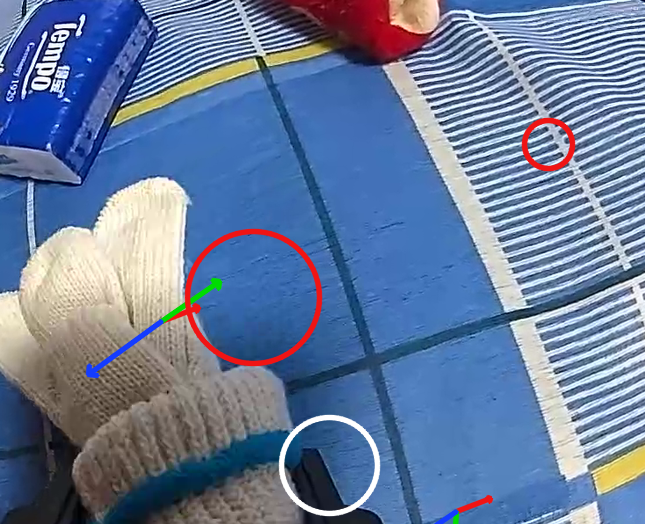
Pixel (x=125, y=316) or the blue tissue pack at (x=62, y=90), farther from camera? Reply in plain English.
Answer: That's the blue tissue pack at (x=62, y=90).
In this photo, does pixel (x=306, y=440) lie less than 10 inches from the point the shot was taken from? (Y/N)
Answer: Y.
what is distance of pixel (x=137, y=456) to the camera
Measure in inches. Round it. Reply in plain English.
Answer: The camera is 3 inches from pixel (x=137, y=456).
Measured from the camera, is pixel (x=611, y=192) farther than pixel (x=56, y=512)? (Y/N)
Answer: Y.
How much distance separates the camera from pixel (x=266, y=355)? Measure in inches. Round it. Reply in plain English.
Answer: Looks like 6 inches.
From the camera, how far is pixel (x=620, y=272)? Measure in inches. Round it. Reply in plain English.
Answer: About 6 inches from the camera.
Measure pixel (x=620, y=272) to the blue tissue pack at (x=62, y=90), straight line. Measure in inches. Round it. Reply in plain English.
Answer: 7 inches
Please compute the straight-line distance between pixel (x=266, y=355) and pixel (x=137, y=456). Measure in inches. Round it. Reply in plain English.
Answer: Around 2 inches.
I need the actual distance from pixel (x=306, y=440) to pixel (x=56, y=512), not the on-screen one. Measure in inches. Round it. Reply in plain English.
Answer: roughly 3 inches
